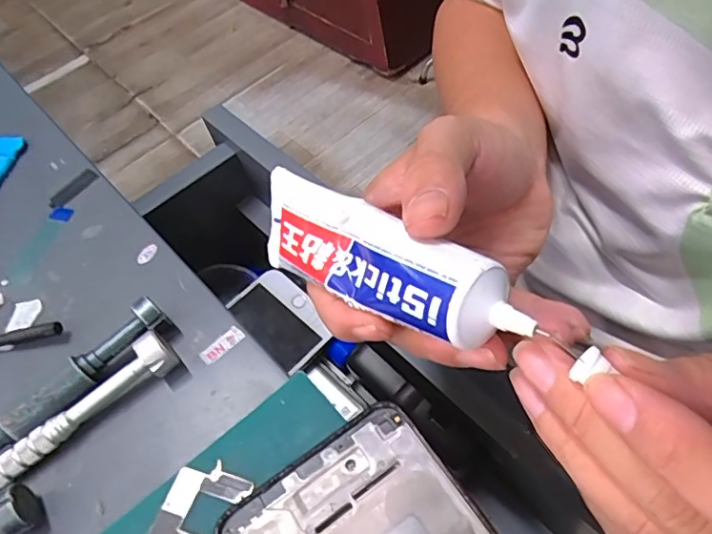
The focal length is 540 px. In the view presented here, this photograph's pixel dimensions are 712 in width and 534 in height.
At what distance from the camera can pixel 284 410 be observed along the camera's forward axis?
0.206 metres

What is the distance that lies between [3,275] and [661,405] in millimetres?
304

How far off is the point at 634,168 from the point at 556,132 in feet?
0.229

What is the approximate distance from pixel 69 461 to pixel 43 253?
11.8 cm

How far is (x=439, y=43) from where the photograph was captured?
0.415 meters

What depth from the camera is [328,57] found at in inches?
61.15

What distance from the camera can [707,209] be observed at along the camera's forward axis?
0.838 feet

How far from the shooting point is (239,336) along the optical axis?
0.248m

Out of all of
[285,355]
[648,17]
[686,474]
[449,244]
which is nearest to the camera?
[686,474]

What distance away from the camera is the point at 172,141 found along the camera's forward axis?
1.512 meters

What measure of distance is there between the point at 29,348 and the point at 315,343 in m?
0.180

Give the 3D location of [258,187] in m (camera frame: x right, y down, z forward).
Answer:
(-0.073, -0.060, 0.415)

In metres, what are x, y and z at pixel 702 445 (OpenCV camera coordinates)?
(0.081, 0.042, 0.120)

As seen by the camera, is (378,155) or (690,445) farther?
(378,155)

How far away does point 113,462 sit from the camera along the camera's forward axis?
8.78 inches

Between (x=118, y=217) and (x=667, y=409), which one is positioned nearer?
(x=667, y=409)

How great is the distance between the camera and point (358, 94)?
56.43 inches

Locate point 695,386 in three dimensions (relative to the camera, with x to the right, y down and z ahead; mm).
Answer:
(95, 33, 144)

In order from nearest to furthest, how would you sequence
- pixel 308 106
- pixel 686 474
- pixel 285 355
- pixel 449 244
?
1. pixel 686 474
2. pixel 449 244
3. pixel 285 355
4. pixel 308 106

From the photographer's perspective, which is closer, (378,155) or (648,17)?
(648,17)

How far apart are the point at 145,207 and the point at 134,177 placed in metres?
1.195

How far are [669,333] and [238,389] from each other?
0.773ft

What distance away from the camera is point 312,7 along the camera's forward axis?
136.3 centimetres
